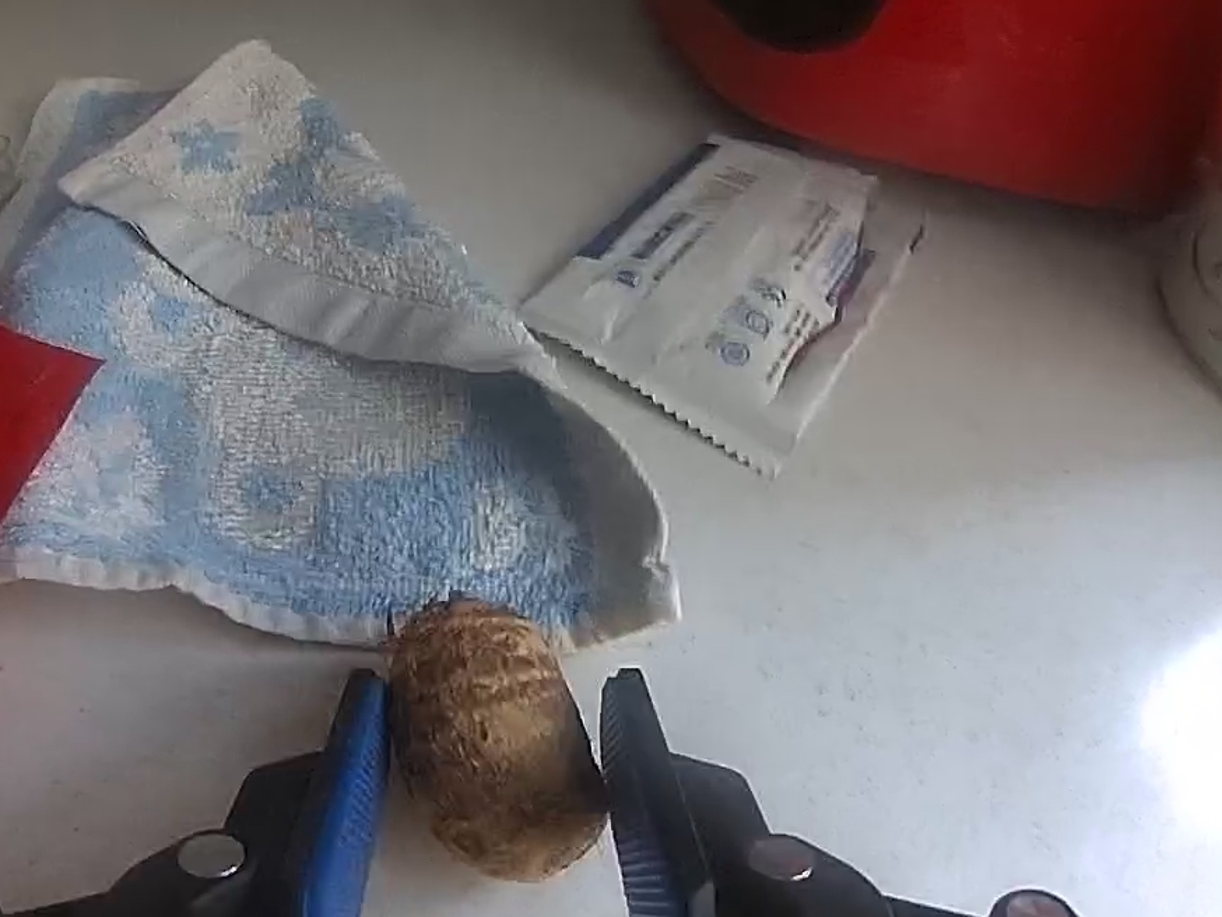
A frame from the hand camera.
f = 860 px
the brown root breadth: 2.6 centimetres
